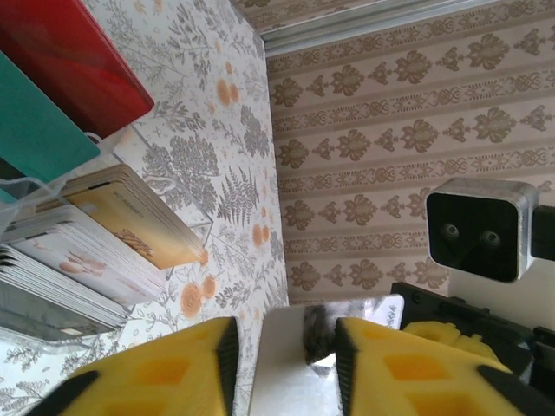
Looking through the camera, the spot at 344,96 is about 74 cm away.
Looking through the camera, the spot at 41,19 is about 13 cm away.
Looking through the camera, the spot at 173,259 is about 23 cm away.
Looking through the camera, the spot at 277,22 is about 71 cm away.
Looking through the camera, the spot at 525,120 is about 63 cm away.
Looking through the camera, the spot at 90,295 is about 20 cm away.
